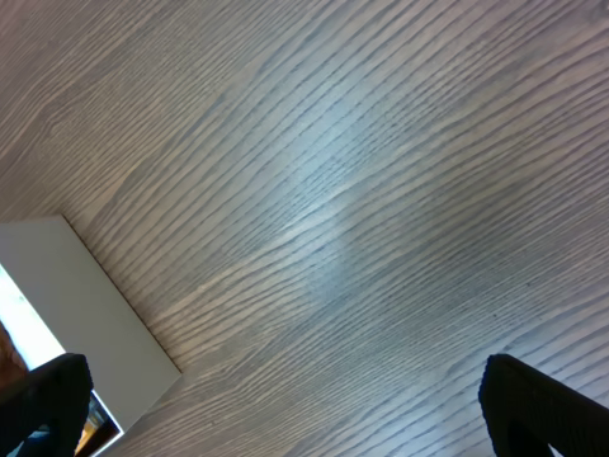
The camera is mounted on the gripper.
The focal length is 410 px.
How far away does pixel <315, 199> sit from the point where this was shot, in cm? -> Approx. 33.3 cm.
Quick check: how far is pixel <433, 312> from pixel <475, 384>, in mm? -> Approx. 65 mm.
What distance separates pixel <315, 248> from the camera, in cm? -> Approx. 33.8 cm.
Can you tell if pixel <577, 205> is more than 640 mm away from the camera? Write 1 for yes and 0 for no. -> 0
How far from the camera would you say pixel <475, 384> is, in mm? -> Approx. 330 mm.
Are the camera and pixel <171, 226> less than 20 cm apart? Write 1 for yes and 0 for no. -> 0
